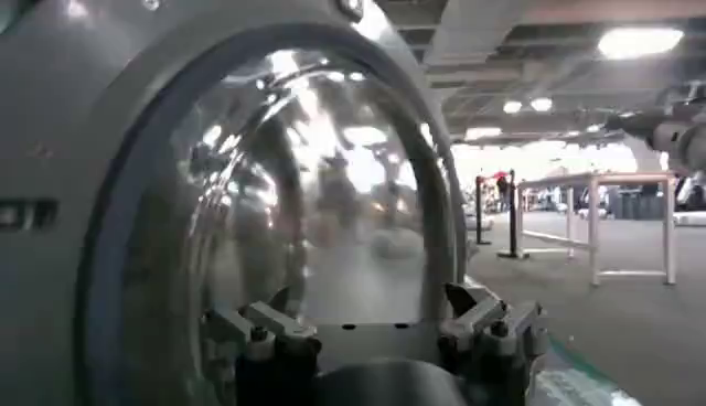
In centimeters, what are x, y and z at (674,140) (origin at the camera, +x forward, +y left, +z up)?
(58.9, -52.3, 10.9)

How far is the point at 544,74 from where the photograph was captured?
685.7 centimetres

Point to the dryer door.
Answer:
[308,188]

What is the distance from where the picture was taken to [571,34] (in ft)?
19.590

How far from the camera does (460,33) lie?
5.399 meters

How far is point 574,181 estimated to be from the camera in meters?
2.661

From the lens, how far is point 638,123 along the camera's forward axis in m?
0.664

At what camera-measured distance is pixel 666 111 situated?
0.593m

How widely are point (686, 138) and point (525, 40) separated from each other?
22.014 feet

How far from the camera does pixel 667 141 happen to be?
0.603m

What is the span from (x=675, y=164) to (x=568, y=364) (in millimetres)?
945

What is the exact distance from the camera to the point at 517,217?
3.594 m

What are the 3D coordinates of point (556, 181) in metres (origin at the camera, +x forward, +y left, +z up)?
(2.848, -1.592, 0.206)
